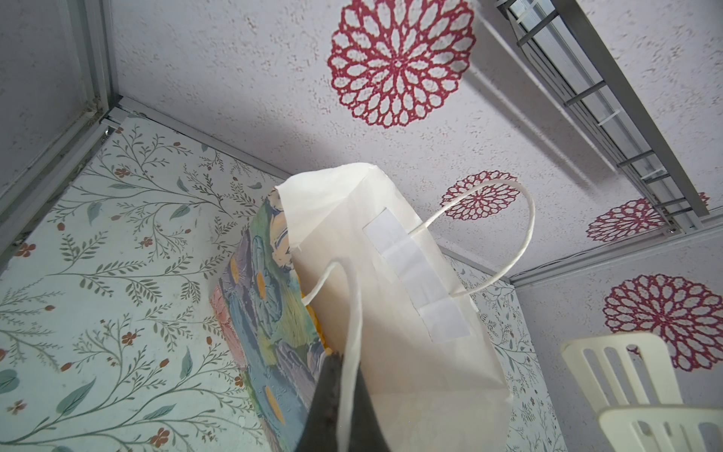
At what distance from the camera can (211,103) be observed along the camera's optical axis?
443 mm

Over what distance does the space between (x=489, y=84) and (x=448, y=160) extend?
15.0 centimetres

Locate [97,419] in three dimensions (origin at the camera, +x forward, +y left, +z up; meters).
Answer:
(0.254, 0.245, -0.186)

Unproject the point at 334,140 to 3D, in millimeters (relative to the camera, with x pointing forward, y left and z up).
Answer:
(494, 13, 153)

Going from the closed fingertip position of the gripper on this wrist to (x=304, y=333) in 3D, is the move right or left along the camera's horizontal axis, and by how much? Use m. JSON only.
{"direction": "left", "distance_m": 0.024}

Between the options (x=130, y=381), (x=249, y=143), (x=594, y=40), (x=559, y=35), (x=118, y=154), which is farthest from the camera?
(x=249, y=143)

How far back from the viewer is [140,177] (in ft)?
1.231

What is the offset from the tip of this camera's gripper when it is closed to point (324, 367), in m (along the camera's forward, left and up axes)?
(-0.010, 0.004, 0.006)

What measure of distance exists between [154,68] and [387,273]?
1.517ft

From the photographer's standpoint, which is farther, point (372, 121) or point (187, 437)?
point (372, 121)

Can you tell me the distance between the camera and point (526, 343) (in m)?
0.751

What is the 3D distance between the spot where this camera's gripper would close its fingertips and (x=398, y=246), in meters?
0.174

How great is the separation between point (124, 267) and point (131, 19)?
12.60 inches

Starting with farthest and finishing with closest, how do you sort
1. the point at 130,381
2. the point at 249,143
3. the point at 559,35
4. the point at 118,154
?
the point at 249,143 → the point at 118,154 → the point at 559,35 → the point at 130,381

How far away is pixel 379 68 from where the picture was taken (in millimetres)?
388

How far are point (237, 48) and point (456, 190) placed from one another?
0.507 metres

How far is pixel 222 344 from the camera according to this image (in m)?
0.339

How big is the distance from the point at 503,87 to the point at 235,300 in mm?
489

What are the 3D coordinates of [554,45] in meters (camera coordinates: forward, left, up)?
(0.319, -0.272, 0.212)

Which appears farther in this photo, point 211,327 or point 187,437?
point 211,327

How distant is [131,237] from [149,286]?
0.224 ft

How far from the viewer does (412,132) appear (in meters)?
0.475

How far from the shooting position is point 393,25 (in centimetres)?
34.3

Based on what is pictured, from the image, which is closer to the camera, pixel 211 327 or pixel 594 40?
pixel 594 40

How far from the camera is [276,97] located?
16.94 inches

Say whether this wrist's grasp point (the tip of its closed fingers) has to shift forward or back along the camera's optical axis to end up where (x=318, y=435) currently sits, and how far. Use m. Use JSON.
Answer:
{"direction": "back", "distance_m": 0.032}

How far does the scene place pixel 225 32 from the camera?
1.175 feet
